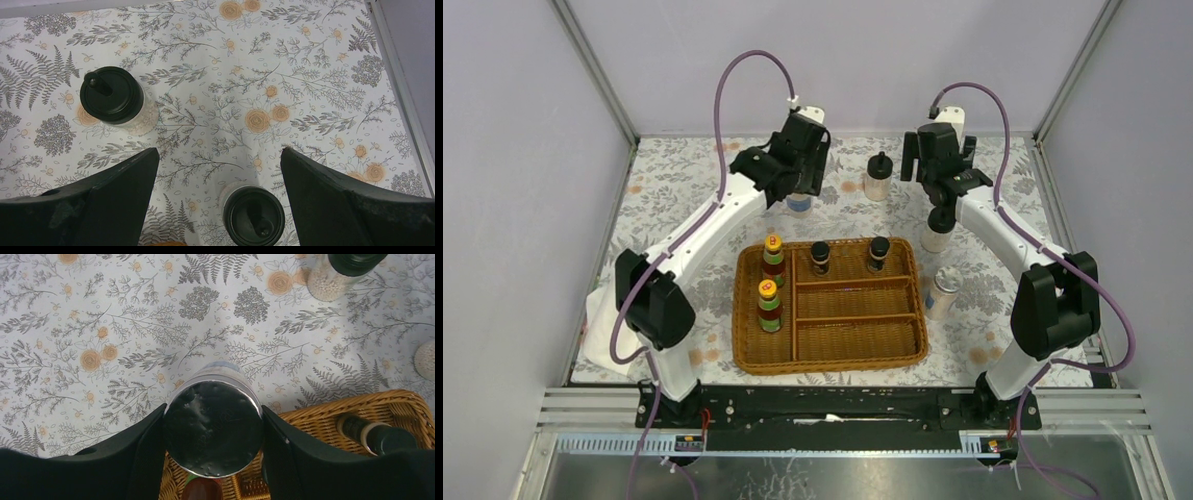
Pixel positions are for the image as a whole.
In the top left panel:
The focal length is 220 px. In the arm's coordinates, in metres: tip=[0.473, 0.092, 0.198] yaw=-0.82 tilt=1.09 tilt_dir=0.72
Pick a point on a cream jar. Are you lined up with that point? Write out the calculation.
Cream jar: at (253, 216)
Where the gripper would land, going straight down: (213, 163)
Gap right in the picture ≈ 0.038 m
Gap up in the picture ≈ -0.056 m
Picture right, in the arm's axes = (cos(yaw), sin(yaw)) = (cos(-0.82), sin(-0.82)) = (0.682, -0.731)
Picture up, in the arm's axes = (-sin(yaw), cos(yaw)) = (0.731, 0.682)
Move = gap right × picture right + gap up × picture up = 0.038 × (0.682, -0.731) + (-0.056) × (0.731, 0.682) = (-0.015, -0.066) m
Target = tip + move = (0.473, 0.092) + (-0.015, -0.066) = (0.458, 0.026) m
Length of the move = √((-0.015)² + (-0.066)²) = 0.068 m
Lined up (within 0.02 m)? 0.068 ≥ 0.02, so no
